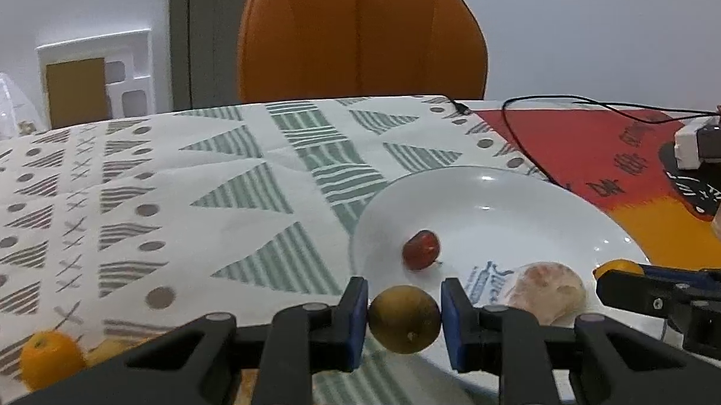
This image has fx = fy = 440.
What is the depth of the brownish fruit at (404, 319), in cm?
14.0
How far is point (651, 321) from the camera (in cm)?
23.6
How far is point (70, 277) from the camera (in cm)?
22.0
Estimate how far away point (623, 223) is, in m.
0.403
